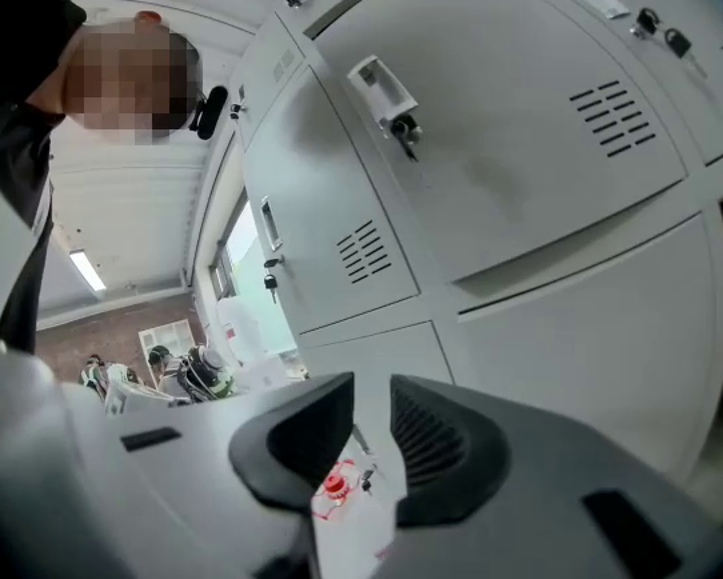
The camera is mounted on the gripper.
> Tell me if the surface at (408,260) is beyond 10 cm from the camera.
Yes.
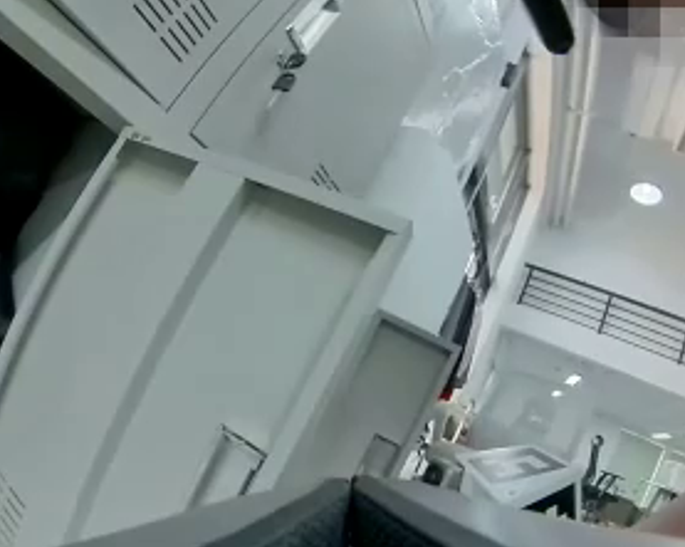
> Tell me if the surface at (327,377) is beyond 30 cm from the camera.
No.
